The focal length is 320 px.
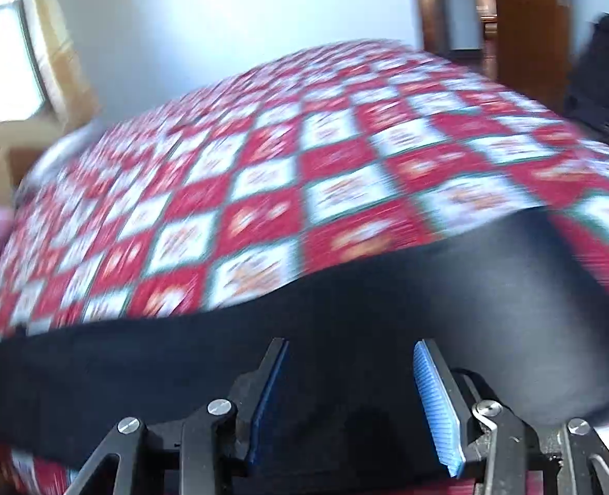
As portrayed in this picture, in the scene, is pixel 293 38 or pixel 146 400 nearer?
pixel 146 400

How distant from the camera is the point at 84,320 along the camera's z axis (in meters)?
0.303

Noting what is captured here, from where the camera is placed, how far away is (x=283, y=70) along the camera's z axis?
105.8 centimetres

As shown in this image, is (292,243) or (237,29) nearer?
(292,243)

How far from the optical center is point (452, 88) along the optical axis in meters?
0.526

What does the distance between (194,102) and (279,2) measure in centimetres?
144.4

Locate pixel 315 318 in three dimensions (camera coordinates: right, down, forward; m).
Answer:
(0.006, 0.044, 0.196)

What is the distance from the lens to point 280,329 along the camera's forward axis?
0.657ft

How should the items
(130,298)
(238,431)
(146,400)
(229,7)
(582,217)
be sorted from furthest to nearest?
(229,7) > (130,298) > (146,400) > (582,217) > (238,431)

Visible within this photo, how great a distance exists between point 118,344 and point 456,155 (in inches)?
15.18

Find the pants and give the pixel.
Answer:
[374,310]

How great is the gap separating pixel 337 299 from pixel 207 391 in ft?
0.334

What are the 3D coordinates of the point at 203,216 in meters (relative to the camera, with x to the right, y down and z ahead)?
(-0.126, -0.039, 0.380)

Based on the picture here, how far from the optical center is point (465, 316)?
0.135 m

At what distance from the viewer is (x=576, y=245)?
138 mm

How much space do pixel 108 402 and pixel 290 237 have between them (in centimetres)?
21.6

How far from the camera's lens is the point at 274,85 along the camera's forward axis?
0.855 m

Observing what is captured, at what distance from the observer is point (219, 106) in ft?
2.766
